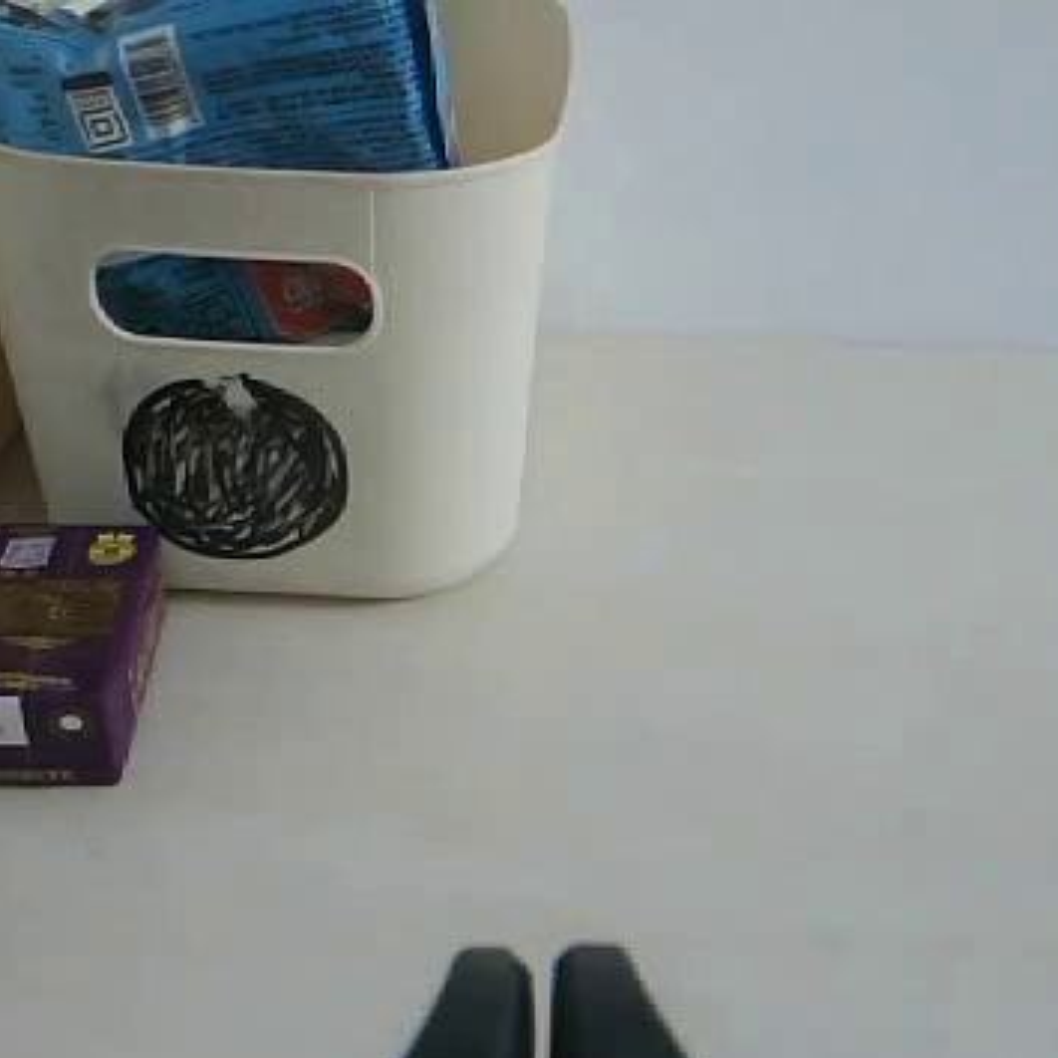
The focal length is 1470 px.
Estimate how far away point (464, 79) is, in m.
0.58
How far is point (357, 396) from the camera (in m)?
0.42
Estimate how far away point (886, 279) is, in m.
0.64
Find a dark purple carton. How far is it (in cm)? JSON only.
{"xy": [34, 688], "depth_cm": 38.4}
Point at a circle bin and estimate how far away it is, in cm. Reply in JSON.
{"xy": [410, 410], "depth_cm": 43.1}
